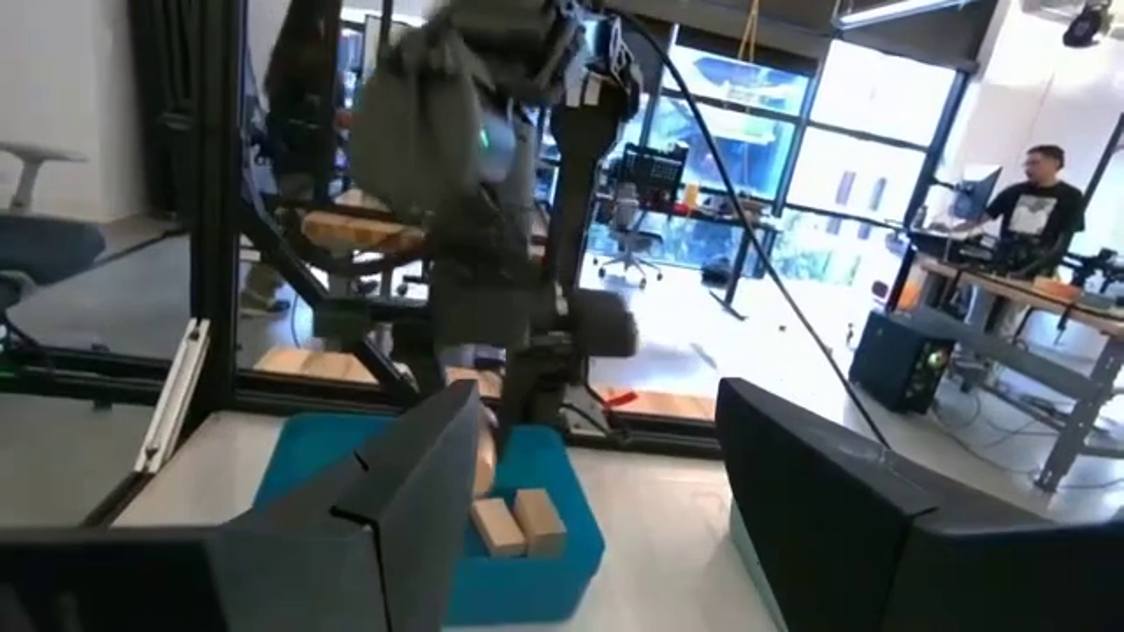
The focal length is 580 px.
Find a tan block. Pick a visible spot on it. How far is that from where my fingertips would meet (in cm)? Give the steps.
Where the fingertips would meet: at (615, 408), depth ≈ 10.9 cm
Tan block: at (536, 515), depth ≈ 49.8 cm
Ahead = object depth - fingertip depth = 49.8 - 10.9 = 38.9 cm
Right of the fingertips ≈ -3.1 cm
Down from the fingertips ≈ 15.9 cm
Total distance = √(ahead² + right² + down²) = √(38.9² + (-3.1)² + 15.9²) = 42.1 cm
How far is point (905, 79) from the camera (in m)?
4.505
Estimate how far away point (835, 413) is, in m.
3.033
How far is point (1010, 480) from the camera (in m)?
2.638
